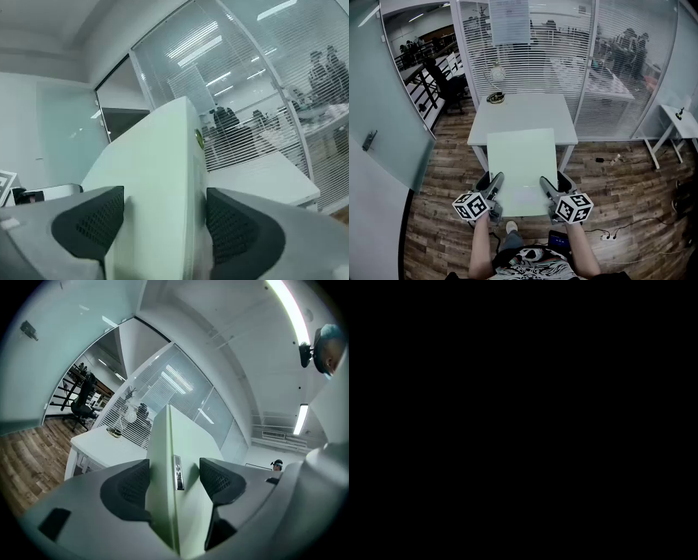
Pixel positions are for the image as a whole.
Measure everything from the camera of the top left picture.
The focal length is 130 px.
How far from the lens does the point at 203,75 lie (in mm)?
999

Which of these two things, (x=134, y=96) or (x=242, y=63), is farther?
(x=134, y=96)

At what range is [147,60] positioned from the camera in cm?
120.5

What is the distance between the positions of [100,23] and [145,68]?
1.46 metres

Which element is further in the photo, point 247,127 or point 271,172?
point 247,127

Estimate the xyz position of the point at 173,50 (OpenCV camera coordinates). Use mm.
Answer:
(-3, -853, 1061)

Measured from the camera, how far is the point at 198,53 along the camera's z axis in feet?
3.19

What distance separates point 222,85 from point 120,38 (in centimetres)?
143.8

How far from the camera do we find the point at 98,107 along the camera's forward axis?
1723 millimetres

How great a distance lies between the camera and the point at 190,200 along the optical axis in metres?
0.08

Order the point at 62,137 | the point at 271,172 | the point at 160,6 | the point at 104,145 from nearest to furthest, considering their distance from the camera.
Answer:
1. the point at 271,172
2. the point at 160,6
3. the point at 62,137
4. the point at 104,145

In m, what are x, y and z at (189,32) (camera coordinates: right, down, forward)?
(0.154, -0.984, 0.955)

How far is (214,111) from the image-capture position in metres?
1.02

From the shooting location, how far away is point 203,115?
1.06 meters

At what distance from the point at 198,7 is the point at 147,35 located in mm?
621

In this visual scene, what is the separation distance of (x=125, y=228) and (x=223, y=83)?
1.09m

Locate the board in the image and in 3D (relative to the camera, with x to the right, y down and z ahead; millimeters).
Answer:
[154,166], at (-17, 22, 107)

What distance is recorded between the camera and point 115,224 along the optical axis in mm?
77
